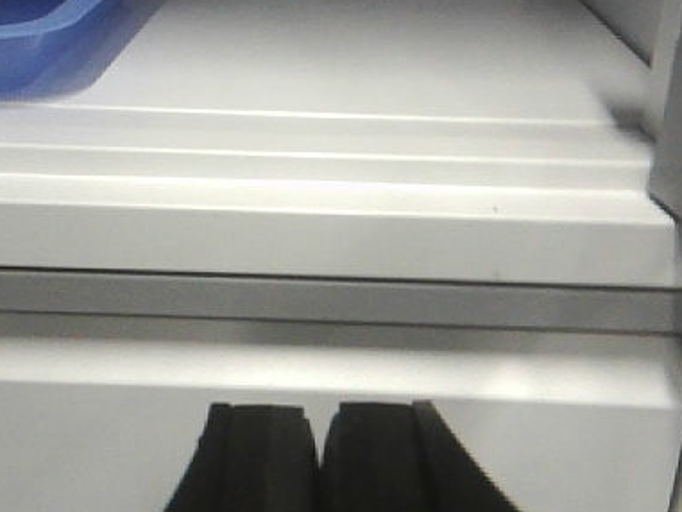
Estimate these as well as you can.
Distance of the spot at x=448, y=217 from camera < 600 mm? Yes
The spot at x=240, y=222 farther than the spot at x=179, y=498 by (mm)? 193 mm
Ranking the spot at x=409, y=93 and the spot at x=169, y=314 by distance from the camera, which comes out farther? The spot at x=409, y=93
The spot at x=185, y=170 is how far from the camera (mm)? 304 mm
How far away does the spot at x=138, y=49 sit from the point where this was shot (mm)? 448 mm
